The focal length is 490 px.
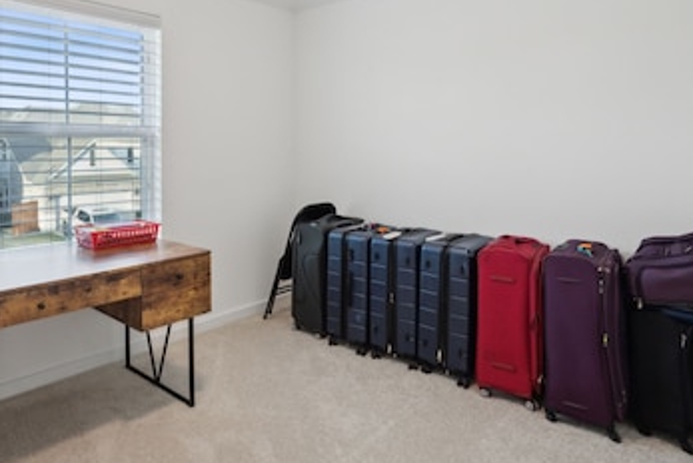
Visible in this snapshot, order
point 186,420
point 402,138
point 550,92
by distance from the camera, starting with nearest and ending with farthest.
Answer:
1. point 186,420
2. point 550,92
3. point 402,138

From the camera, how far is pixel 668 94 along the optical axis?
270 centimetres

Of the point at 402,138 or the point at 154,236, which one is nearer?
the point at 154,236

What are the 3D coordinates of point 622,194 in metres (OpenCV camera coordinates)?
(1.51, -0.23, 2.90)

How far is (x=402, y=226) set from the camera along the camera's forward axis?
3784 mm

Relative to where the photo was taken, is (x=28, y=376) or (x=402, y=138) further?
(x=402, y=138)

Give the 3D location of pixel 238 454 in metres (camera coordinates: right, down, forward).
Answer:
(-0.49, 0.95, 2.29)

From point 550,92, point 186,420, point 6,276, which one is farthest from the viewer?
point 550,92

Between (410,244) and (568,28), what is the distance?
5.20 feet

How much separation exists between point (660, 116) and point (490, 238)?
114 cm

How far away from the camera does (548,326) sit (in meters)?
2.62

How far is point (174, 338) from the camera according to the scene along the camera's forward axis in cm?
339

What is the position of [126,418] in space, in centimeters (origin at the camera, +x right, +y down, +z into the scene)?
(-111, 91, 253)

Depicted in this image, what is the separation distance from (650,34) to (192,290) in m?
2.78

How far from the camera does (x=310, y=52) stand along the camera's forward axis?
4041 mm

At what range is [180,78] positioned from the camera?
325cm

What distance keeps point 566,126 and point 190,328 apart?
244 cm

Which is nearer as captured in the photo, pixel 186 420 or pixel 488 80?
pixel 186 420

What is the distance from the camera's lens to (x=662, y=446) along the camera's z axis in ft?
8.28

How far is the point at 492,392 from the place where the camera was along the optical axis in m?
2.93

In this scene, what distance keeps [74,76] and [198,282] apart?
1.48m

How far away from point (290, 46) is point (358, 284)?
214 cm

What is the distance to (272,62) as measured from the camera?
3.92 m
